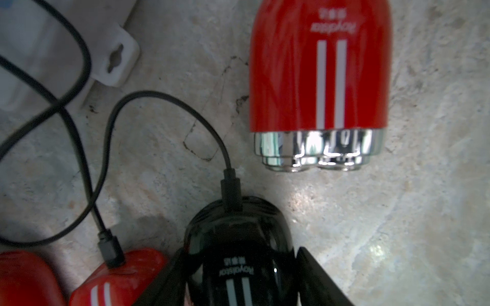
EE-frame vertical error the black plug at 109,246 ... 7 millimetres up
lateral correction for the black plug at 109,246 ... Left
